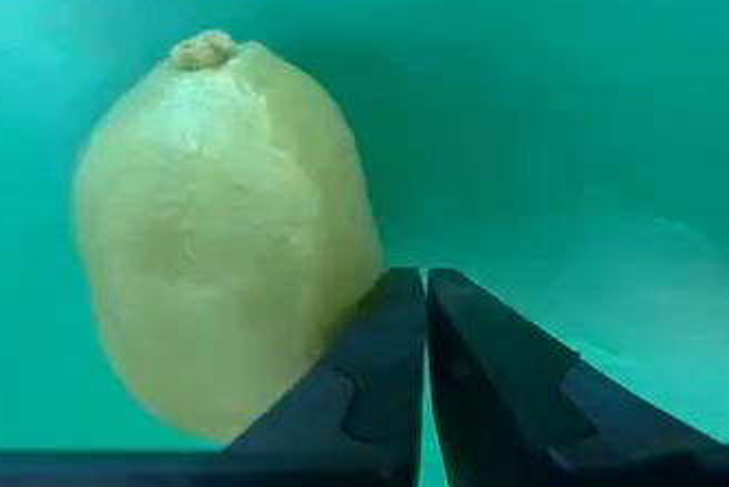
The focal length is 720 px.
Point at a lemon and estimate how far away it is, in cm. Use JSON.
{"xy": [227, 234], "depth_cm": 10.3}
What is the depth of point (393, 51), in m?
0.133
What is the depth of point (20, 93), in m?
0.145
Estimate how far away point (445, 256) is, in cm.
14.1
